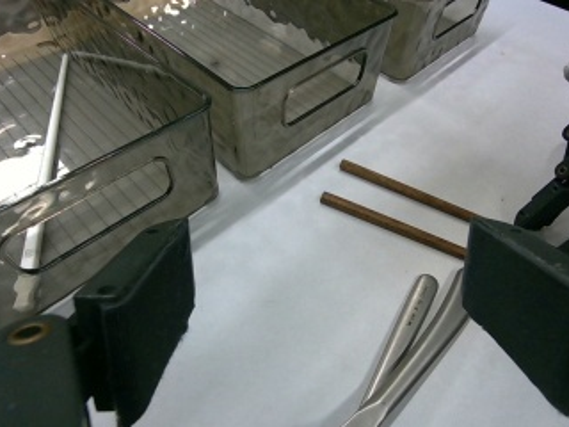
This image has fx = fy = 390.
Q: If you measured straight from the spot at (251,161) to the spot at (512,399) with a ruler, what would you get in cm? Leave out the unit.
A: 20.1
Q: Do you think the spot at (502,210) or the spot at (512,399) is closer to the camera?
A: spot at (512,399)
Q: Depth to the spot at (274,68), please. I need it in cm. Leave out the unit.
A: 35.5
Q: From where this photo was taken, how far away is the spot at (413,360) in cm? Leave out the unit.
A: 20.1
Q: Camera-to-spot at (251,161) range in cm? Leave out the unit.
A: 25.8
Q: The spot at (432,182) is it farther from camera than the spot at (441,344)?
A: Yes.
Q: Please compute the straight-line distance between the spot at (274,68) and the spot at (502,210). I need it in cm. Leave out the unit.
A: 22.7
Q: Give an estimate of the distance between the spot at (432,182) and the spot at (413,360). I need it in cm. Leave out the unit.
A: 13.4
